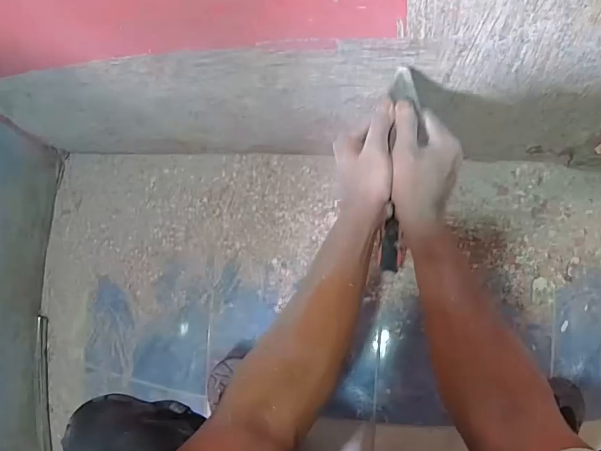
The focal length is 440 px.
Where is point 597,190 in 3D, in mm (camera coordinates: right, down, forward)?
(533, -54, 650)

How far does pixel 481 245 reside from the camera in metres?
0.678

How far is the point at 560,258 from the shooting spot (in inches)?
25.36

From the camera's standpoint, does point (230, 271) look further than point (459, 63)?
Yes

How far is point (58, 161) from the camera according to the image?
895 millimetres

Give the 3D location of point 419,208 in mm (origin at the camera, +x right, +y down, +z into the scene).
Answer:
(123, -17, 438)

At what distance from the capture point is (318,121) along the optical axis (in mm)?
628

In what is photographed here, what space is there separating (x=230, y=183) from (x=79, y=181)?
38.0cm

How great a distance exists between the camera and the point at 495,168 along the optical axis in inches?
27.01

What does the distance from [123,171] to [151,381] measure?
16.68 inches

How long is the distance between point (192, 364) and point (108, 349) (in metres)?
0.202

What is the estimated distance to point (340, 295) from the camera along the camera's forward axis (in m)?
0.408

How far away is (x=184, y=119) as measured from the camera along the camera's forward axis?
2.185 ft

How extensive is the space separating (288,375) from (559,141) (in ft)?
1.745

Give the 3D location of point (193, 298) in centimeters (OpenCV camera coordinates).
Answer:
(-20.1, 13.5, 78.1)

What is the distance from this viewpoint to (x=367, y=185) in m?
0.441

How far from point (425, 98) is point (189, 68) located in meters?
0.298

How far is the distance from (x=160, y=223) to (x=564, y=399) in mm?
795

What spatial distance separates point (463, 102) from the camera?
505mm
